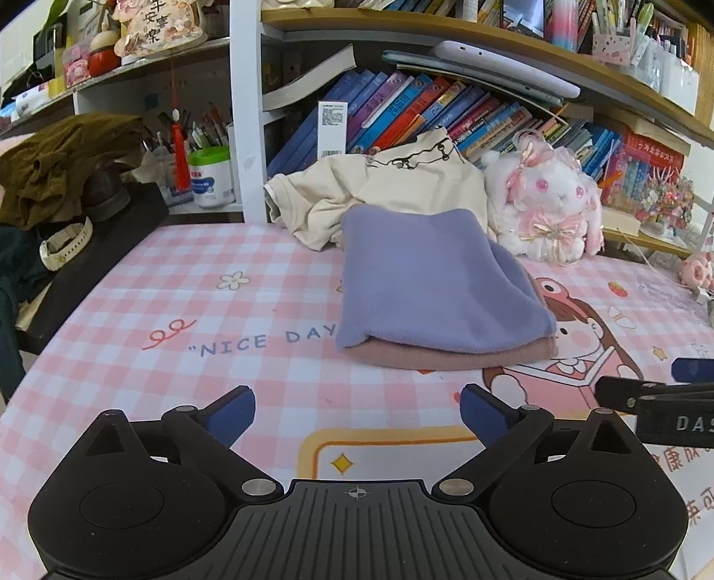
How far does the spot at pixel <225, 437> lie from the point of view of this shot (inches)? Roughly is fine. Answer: 4
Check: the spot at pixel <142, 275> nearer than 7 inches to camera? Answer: no
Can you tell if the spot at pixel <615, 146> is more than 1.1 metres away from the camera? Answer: no
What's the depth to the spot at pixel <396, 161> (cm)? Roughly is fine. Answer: 48
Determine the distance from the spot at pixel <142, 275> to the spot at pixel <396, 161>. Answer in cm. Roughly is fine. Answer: 40
